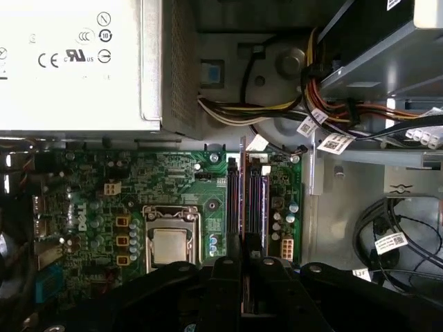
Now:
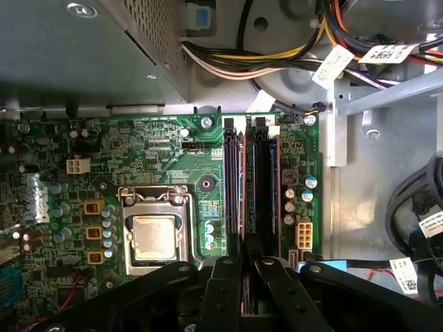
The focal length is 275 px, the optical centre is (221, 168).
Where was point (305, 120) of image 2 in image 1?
[291, 159]
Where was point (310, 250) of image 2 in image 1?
[291, 260]
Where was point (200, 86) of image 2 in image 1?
[209, 127]
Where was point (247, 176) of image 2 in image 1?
[245, 201]
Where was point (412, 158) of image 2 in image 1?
[375, 189]
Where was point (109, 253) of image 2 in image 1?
[134, 257]
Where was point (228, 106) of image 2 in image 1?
[231, 144]
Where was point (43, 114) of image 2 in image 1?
[84, 144]
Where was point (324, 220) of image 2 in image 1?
[304, 236]
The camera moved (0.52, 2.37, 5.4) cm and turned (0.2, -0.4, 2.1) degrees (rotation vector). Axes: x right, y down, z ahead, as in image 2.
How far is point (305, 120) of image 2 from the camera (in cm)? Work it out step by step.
Match in image 1: (291, 159)
Lens distortion: small
With the camera's turn undone = (291, 159) rotated by (-0.2, 0.4, -2.1) degrees = (293, 157)
Shift in y = 157 - 120 = 37 px
Pixels from centre = 157 - 168 = -11 px
Depth = (focal length · move down - pixels from centre · move ahead) / shift = (275 · 2.37 - (-11) · 5.4) / 37 = (651.75 - (-59.4)) / 37 = 711.15 / 37 = 19.2 cm
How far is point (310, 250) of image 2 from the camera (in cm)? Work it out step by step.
Match in image 1: (291, 260)
Lens distortion: small
With the camera's turn undone = (291, 260) rotated by (-0.2, 0.4, -2.1) degrees = (296, 259)
Shift in x = 296 - 310 = -14 px
Pixels from centre = 296 - 221 = 75 px
Depth = (focal length · move right - pixels from centre · move ahead) / shift = (275 · 0.52 - 75 · 5.4) / (-14) = (143 - 405) / (-14) = -262 / (-14) = 18.7 cm
